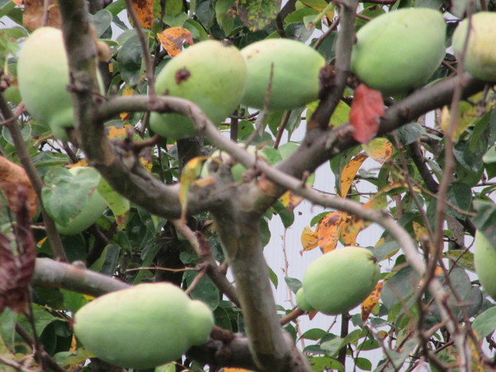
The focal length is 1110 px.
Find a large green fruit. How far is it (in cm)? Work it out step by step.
Location: (143, 326)
Opposite edges: (75, 331), (212, 319)
Size in the image = sqrt((212 - 75)**2 + (331 - 319)**2) = 138 px
True size ~ 12.9 cm
Distance = focal length * true size / size in the image = 1110 * 12.9 / 138 = 103.8 cm
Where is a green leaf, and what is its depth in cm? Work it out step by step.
Location: (203, 289)
Opposite edges: (186, 271), (218, 304)
Size in the image = sqrt((218 - 186)**2 + (304 - 271)**2) = 46 px
True size ~ 6.5 cm
Distance = focal length * true size / size in the image = 1110 * 6.5 / 46 = 156.8 cm
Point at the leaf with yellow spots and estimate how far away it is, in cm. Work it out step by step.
Location: (188, 181)
Opposite edges: (181, 221), (197, 156)
Size in the image = sqrt((197 - 181)**2 + (221 - 156)**2) = 67 px
True size ~ 5.8 cm
Distance = focal length * true size / size in the image = 1110 * 5.8 / 67 = 96.1 cm
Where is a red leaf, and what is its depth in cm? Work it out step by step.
Location: (365, 113)
Opposite edges: (363, 142), (368, 87)
Size in the image = sqrt((368 - 363)**2 + (142 - 87)**2) = 55 px
True size ~ 5.1 cm
Distance = focal length * true size / size in the image = 1110 * 5.1 / 55 = 102.9 cm
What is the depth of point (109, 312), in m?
1.029
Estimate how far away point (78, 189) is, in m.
1.271
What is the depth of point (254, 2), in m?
1.526
